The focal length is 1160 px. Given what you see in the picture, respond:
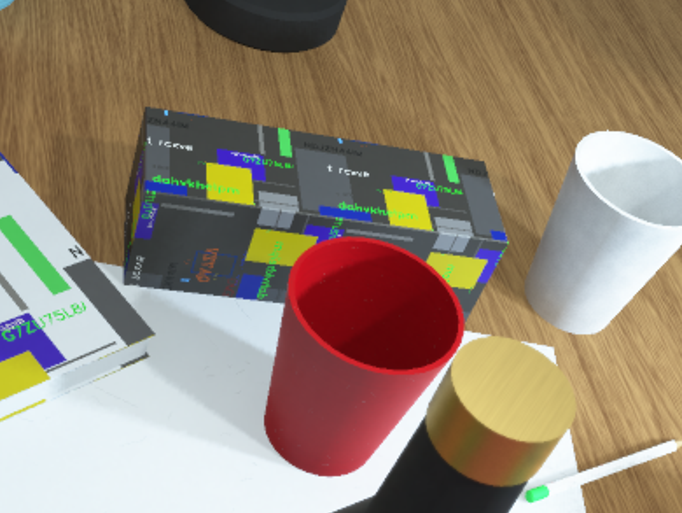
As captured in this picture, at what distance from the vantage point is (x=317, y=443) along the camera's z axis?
1.904 feet

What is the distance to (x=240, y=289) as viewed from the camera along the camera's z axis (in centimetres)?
67.1

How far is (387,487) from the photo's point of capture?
286 mm

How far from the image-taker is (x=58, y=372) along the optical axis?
1.898ft

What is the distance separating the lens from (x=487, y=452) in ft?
0.831

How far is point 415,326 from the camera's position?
1.968 feet

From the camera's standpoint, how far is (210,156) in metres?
0.644
